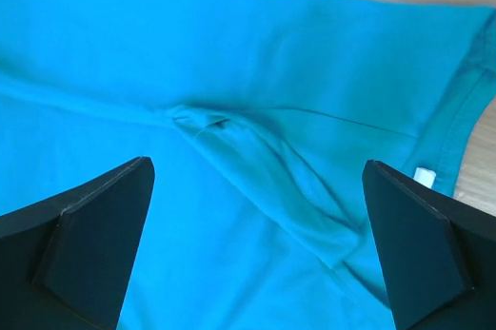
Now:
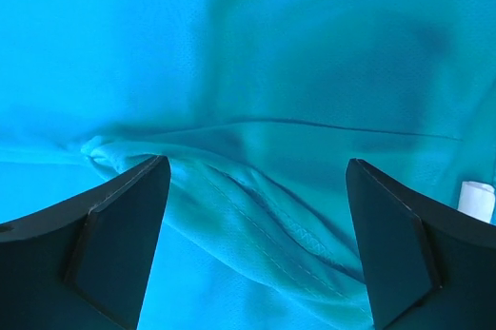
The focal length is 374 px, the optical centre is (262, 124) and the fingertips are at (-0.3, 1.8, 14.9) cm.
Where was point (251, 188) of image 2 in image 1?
[281, 154]
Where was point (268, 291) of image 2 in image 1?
[277, 229]
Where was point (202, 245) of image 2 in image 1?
[241, 187]
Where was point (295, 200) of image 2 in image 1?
[306, 165]
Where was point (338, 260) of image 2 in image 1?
[329, 211]
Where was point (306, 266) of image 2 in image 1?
[306, 213]
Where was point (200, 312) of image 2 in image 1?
[225, 241]
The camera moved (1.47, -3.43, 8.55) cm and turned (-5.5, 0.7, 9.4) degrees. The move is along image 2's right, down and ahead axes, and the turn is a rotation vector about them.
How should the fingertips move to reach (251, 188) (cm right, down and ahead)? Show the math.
Match in image 1: (281, 154)
Lens distortion: small
With the camera's turn undone = (281, 154) rotated by (5.5, -0.7, -9.4) degrees = (278, 115)
Shift in y = 115 − 188 = -73 px
Pixels from centre = 115 − 124 = -9 px
Depth = (focal length × move down − pixels from centre × move ahead) / shift = (374 × (-3.43) − (-9) × 8.55) / (-73) = (-1282.82 − (-76.95)) / (-73) = -1205.87 / (-73) = 16.5 cm
Right of the camera = (x − centre x) × depth / focal length = (251 − 262) × 16.5 / 374 = -0.5 cm
Down from the camera = (y − centre y) × depth / focal length = (188 − 124) × 16.5 / 374 = 2.8 cm
Offset = (right, down, depth) − fingertips = (-0.5, 2.8, 16.5) − (-0.3, 1.8, 14.9) = (-0.2, 1.0, 1.6) cm
If I closed now, would that point be between the fingertips? maybe
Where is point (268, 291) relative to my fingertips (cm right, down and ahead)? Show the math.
Match in image 1: (277, 229)
Lens distortion: small
With the camera's turn undone = (277, 229) rotated by (5.5, -0.7, -9.4) degrees = (286, 188)
Shift in y = 188 − 291 = -103 px
Pixels from centre = 188 − 124 = 64 px
Depth = (focal length × move down − pixels from centre × move ahead) / shift = (374 × (-3.43) − 64 × 8.55) / (-103) = (-1282.82 − 547.2) / (-103) = -1830.02 / (-103) = 17.8 cm
Right of the camera = (x − centre x) × depth / focal length = (268 − 262) × 17.8 / 374 = 0.3 cm
Down from the camera = (y − centre y) × depth / focal length = (291 − 124) × 17.8 / 374 = 7.9 cm
Offset = (right, down, depth) − fingertips = (0.3, 7.9, 17.8) − (-0.3, 1.8, 14.9) = (0.6, 6.1, 2.9) cm
If I closed now, would that point be between the fingertips? no
